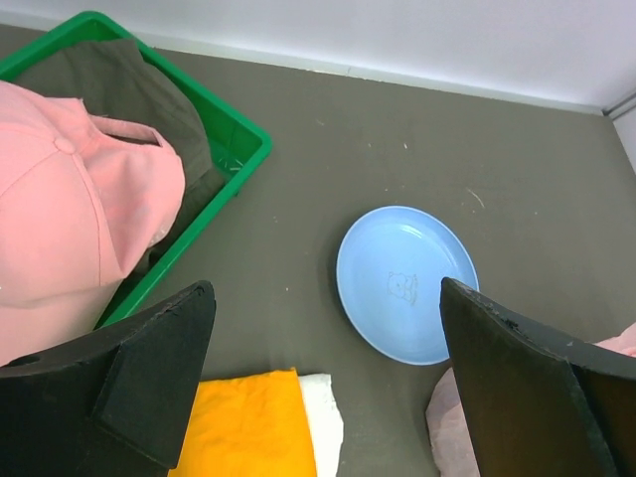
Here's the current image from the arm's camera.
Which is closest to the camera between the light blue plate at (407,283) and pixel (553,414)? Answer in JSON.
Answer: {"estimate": "pixel (553,414)"}
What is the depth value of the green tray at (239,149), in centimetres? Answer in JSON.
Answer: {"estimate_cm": 46.2}
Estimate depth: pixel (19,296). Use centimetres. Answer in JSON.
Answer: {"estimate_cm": 28.7}
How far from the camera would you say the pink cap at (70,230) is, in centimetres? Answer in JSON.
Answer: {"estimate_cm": 27.9}
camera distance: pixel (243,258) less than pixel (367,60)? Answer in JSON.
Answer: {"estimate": true}
